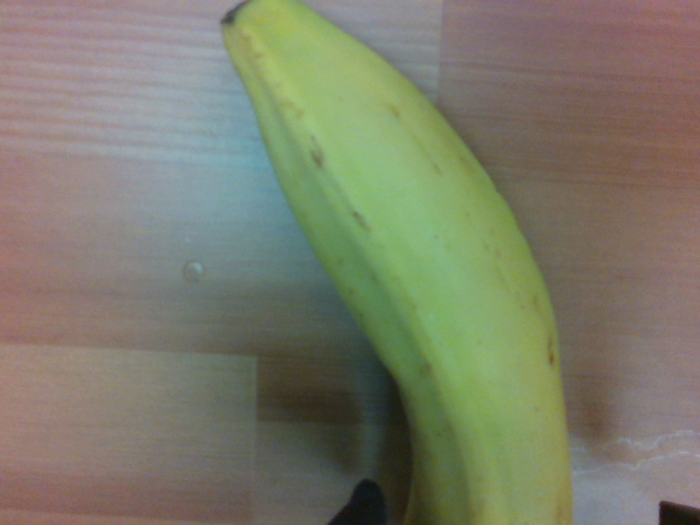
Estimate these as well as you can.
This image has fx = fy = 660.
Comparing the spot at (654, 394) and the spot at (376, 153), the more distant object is the spot at (654, 394).
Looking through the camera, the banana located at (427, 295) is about 113 millimetres away.
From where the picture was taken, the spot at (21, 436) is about 158 millimetres away.
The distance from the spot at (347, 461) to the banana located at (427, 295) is 63 millimetres.
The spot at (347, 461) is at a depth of 158 millimetres.
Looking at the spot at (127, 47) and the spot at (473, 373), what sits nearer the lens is the spot at (473, 373).
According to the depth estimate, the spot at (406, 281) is 113 millimetres from the camera.
